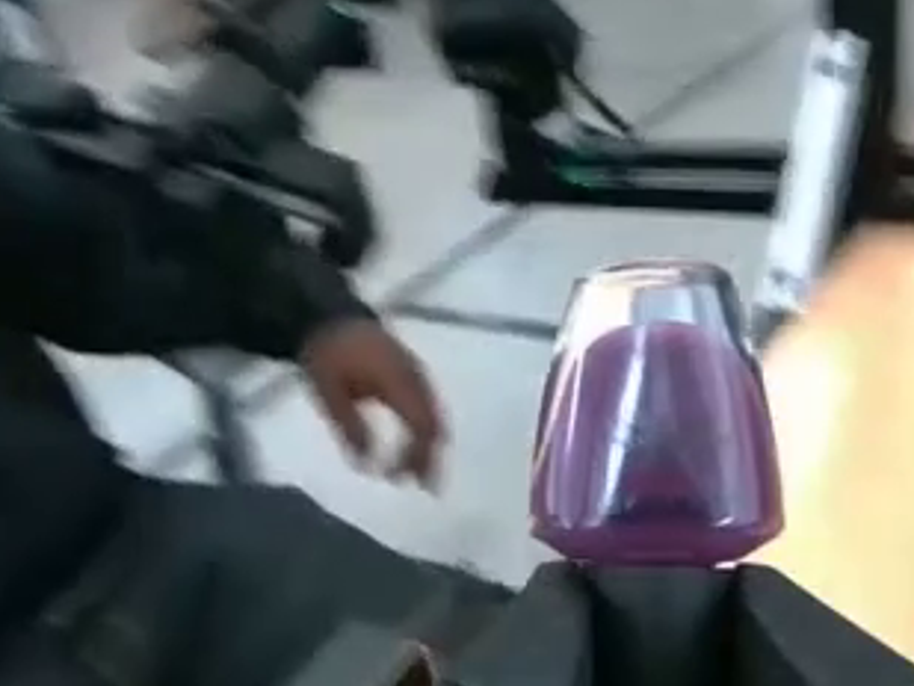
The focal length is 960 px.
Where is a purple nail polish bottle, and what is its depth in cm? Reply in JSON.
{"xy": [655, 453], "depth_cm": 9.2}
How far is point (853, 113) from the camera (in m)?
0.51
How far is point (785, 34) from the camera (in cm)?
350.2
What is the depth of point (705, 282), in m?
0.10
